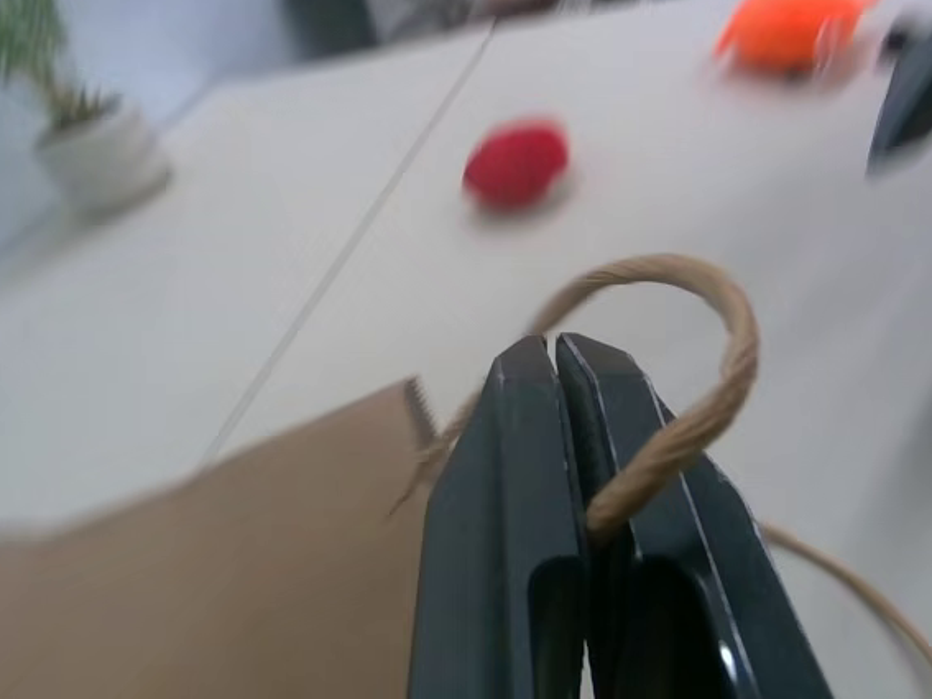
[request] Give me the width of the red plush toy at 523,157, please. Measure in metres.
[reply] 0.071 m.
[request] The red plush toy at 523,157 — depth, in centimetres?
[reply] 40.7 cm.
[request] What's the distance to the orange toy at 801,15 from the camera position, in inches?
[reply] 17.1 in.
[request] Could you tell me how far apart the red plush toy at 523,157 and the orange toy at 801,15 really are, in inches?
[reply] 8.6 in.
